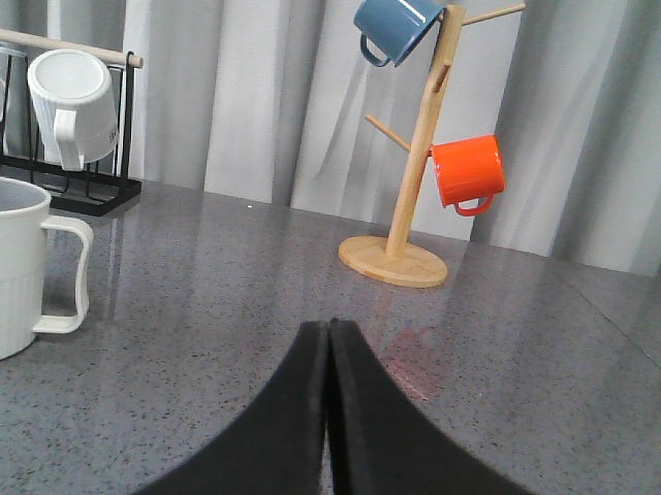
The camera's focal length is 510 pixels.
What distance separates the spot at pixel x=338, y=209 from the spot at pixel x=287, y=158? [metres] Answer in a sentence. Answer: The estimated distance from the spot at pixel x=287, y=158 to the spot at pixel x=338, y=209 is 0.112 m.
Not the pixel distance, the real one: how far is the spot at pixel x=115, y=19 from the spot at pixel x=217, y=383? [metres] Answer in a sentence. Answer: Measured in 3D, the distance from the spot at pixel x=115, y=19 to the spot at pixel x=217, y=383 is 0.611 m.
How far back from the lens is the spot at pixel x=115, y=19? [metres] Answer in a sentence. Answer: The spot at pixel x=115, y=19 is at a depth of 0.728 m.
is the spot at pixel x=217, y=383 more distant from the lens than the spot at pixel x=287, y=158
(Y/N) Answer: N
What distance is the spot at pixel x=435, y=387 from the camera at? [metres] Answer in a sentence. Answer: Measured from the camera, the spot at pixel x=435, y=387 is 0.377 m away.
